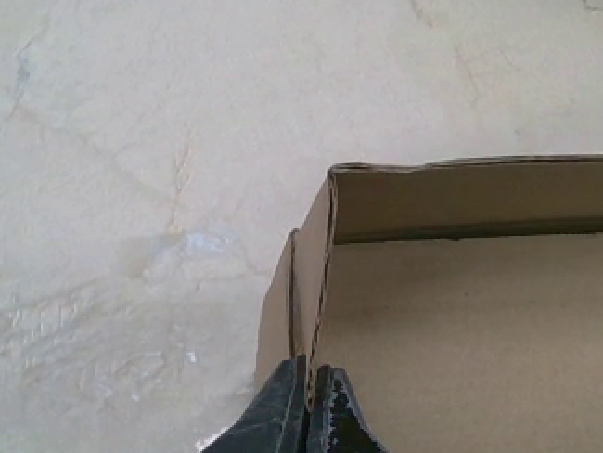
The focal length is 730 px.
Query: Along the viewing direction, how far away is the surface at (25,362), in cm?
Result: It's 32.7cm away.
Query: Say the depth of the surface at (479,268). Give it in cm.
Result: Estimated at 15.9cm.
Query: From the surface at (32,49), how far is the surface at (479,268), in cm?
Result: I'd say 31.2cm.
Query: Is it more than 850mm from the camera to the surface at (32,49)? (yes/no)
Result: no
